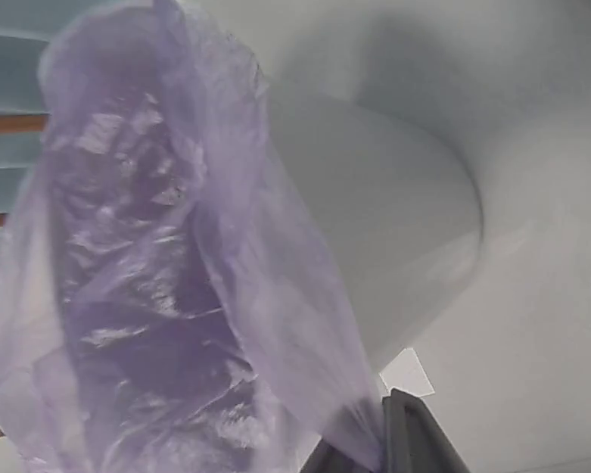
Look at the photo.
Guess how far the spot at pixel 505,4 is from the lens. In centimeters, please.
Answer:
23.0cm.
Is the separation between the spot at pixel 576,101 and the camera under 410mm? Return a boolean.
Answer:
True
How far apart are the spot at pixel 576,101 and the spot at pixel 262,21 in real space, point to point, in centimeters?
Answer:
33.0cm.
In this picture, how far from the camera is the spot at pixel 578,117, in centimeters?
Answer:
21.3cm.
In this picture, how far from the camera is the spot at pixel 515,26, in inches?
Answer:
9.1in.
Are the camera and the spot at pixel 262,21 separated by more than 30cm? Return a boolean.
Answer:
True
